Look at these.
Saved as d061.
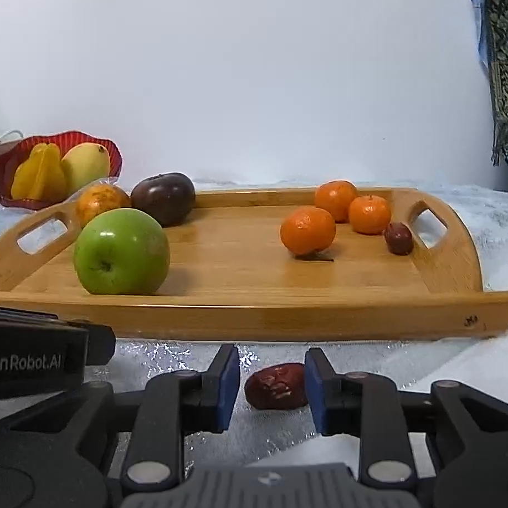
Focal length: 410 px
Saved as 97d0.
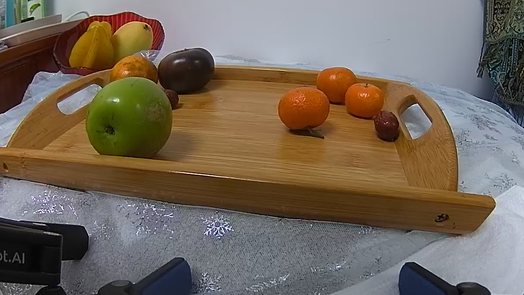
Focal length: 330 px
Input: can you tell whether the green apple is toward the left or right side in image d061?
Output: left
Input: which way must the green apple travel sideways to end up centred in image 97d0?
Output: right
